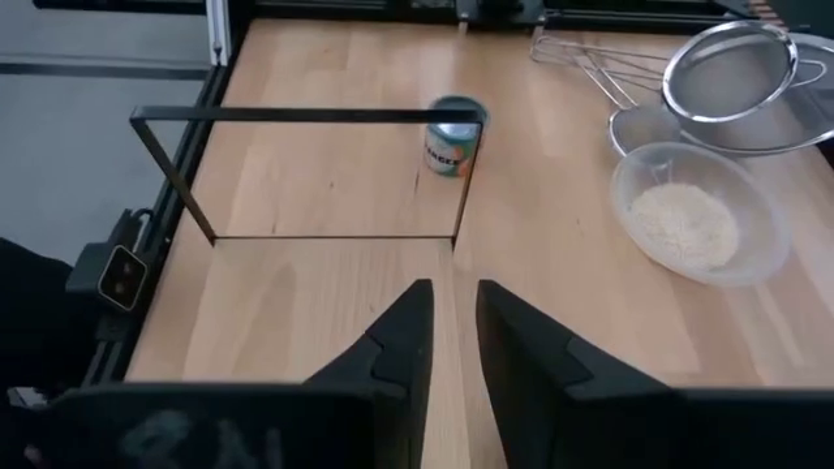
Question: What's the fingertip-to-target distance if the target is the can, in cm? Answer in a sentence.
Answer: The separation between the fingertips and the can measures 32.0 cm.

